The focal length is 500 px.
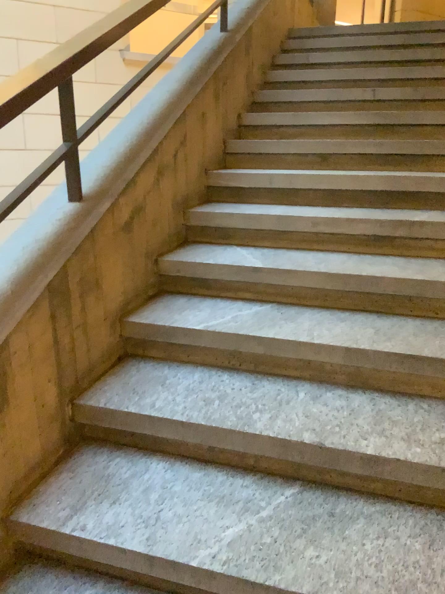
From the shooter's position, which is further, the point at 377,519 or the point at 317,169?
the point at 317,169

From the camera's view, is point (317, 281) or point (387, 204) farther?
point (387, 204)

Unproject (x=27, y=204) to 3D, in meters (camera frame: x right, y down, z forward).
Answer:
(-0.64, -0.28, 1.64)

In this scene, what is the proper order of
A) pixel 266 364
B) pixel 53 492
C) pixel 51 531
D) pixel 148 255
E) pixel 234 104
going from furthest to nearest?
1. pixel 234 104
2. pixel 148 255
3. pixel 266 364
4. pixel 53 492
5. pixel 51 531

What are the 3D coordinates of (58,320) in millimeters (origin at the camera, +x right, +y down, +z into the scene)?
(-467, 85, 1416)

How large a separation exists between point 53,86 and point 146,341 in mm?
868

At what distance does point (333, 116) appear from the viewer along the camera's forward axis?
296 centimetres

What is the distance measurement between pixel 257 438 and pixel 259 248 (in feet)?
3.20

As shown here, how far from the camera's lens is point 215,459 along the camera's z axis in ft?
4.70

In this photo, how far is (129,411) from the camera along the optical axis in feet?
4.78

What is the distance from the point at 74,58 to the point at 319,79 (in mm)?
2314

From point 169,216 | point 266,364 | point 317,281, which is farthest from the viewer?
point 169,216

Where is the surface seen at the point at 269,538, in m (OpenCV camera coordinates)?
(0.11, 0.59, 1.17)

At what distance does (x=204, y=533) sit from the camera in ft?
3.89

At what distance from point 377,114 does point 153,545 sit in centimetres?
267

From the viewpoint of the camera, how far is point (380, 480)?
130 cm

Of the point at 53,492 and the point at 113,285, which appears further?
the point at 113,285

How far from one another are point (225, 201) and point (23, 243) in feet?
3.83

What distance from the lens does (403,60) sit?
3.49 m

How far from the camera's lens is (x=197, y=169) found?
2.44 meters

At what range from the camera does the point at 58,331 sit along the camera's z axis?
4.66 feet

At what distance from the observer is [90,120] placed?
169cm

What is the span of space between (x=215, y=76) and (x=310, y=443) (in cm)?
200
